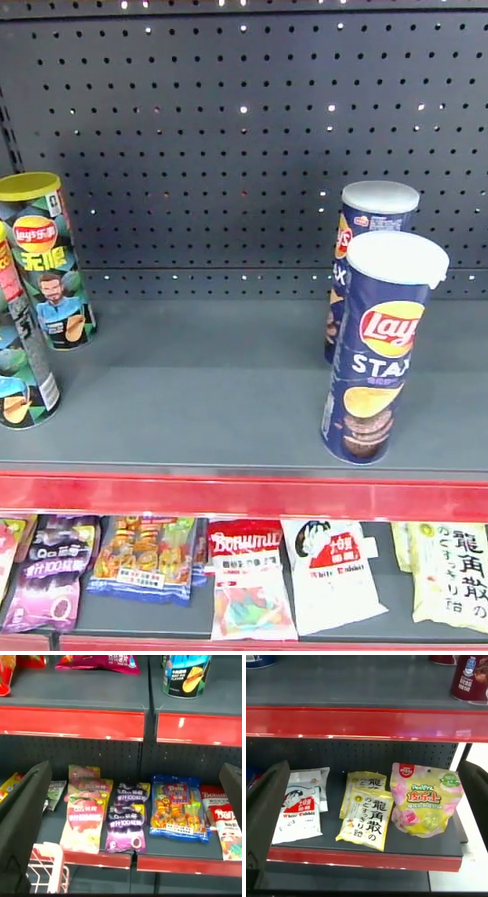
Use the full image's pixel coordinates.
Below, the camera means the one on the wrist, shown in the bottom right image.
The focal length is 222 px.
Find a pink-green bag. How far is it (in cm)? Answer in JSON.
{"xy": [424, 800], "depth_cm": 56.1}
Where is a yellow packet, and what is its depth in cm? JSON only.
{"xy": [367, 809], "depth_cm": 66.4}
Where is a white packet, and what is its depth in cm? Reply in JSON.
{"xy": [300, 813], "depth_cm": 64.2}
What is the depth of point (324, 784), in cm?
72.1
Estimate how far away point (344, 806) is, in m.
0.681
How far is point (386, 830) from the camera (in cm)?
62.6
